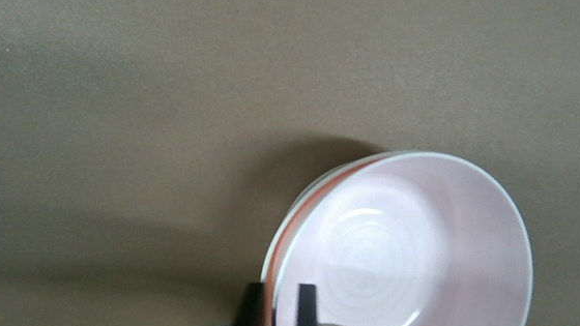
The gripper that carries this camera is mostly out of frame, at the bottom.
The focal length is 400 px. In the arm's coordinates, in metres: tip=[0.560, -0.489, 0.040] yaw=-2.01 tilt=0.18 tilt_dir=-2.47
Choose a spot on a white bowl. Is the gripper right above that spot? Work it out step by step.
White bowl: at (410, 240)
Spot straight below the gripper: (279, 313)
Offset right in the image ≈ 0.069 m
Offset up in the image ≈ 0.021 m
Image right, in the arm's axes = (cos(yaw), sin(yaw)) = (cos(-2.01), sin(-2.01)) = (-0.425, -0.905)
Image up, in the arm's axes = (-sin(yaw), cos(yaw)) = (0.905, -0.425)
Move = offset right × image right + offset up × image up = 0.069 × (-0.425, -0.905) + 0.021 × (0.905, -0.425) = (-0.010, -0.071) m
New position = tip + move = (0.560, -0.489) + (-0.010, -0.071) = (0.550, -0.560) m
Length of the move = √((-0.010)² + (-0.071)²) = 0.072 m
Lined up (within 0.02 m)? 0.072 ≥ 0.02, so no
